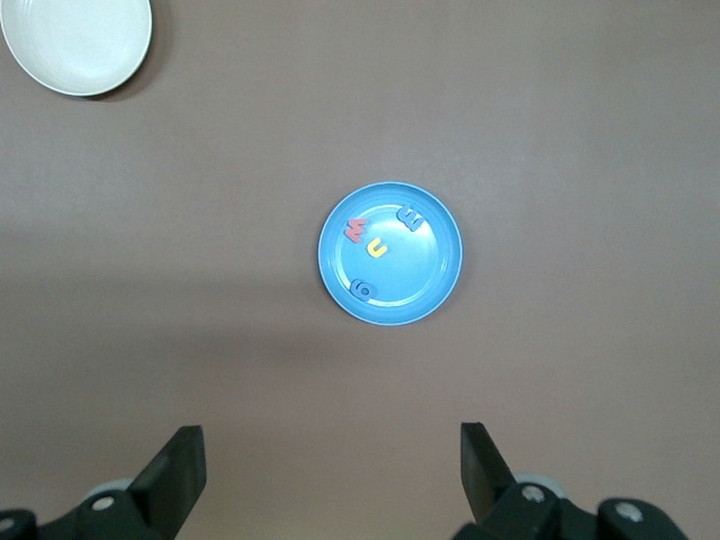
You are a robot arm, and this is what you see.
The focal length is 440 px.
Tell me the distance from the camera to the surface at <626, 479>. I need it in cm. Answer in JSON. -> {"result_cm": 64.8}
Need depth of the surface at <421, 177> from the camera. I need it in cm. Answer in JSON. -> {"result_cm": 61.0}
Give me the range from the camera to the blue plate. I need it in cm. Answer in JSON. -> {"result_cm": 61.8}
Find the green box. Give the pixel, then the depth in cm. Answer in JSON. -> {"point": null, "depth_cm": null}
